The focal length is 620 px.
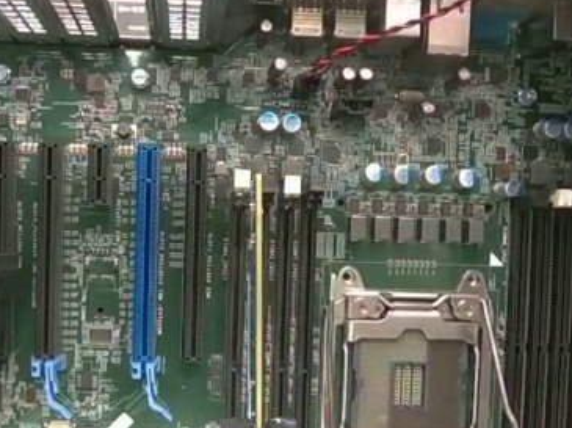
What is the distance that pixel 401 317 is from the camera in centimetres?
27.2

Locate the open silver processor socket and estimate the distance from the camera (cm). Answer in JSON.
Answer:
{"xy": [409, 377], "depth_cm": 27.4}

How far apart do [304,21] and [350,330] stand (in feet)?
0.428

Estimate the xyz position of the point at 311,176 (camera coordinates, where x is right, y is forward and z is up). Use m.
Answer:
(0.010, 0.256, 0.015)

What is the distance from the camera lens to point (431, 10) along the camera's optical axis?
253 mm

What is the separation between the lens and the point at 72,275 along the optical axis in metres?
0.254

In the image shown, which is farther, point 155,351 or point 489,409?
point 489,409

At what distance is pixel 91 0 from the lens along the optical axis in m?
0.211

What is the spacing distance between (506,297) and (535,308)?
1.2 centimetres

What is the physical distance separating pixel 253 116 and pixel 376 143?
2.18 inches

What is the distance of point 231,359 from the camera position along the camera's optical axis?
10.33 inches

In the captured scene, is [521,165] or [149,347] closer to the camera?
[149,347]

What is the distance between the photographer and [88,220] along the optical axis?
0.256 meters

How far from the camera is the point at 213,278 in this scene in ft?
0.864

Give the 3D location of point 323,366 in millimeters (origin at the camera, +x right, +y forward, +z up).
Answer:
(16, 269, -66)

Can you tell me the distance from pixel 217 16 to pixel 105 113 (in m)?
0.066

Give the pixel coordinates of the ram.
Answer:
[260, 308]

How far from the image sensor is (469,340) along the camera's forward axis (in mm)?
275
